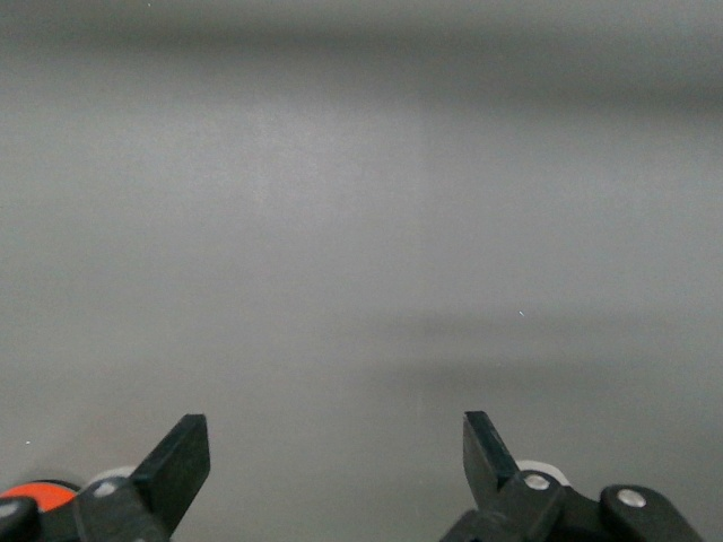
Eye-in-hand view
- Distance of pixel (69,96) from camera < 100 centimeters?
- Yes.
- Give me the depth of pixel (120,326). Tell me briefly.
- 59.9 centimeters from the camera.
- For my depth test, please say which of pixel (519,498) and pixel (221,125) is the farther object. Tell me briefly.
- Probably pixel (221,125).
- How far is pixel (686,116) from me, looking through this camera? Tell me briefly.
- I'd estimate 56.3 centimeters.
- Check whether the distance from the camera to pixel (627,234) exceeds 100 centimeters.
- No.
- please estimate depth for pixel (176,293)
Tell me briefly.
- Depth: 59.3 centimeters.
